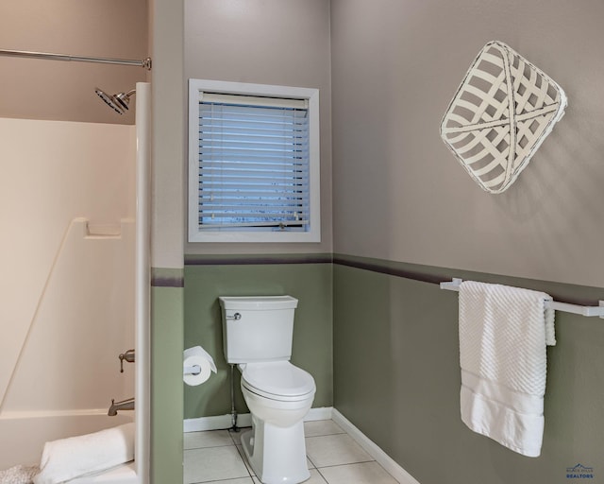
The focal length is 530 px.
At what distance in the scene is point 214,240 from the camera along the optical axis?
10.9ft

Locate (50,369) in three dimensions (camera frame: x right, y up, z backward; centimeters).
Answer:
(-124, -63, -263)

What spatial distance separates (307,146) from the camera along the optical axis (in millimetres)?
3521

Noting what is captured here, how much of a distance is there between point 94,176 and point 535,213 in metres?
2.28

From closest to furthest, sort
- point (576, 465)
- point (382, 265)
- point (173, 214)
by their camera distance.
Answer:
point (576, 465)
point (173, 214)
point (382, 265)

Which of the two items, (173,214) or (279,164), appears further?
(279,164)

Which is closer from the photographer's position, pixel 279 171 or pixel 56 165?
pixel 56 165

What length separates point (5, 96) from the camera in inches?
124

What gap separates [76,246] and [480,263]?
197 centimetres

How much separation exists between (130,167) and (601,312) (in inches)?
94.8

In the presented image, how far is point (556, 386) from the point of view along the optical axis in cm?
166

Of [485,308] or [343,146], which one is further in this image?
[343,146]

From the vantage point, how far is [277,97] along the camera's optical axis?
11.4ft

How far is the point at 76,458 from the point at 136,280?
25.7 inches

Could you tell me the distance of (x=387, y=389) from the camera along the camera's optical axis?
2.74 m

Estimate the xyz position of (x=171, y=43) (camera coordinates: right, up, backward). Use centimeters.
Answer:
(-46, 70, -189)

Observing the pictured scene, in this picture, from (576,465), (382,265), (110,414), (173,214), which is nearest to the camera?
(576,465)

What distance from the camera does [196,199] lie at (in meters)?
3.29

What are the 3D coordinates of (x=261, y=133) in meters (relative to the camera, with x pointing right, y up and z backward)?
(-0.26, 0.70, -3.45)

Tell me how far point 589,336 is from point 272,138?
2.38 m

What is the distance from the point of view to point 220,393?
11.0ft

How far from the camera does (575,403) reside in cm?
159

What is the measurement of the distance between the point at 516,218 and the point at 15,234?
97.4 inches
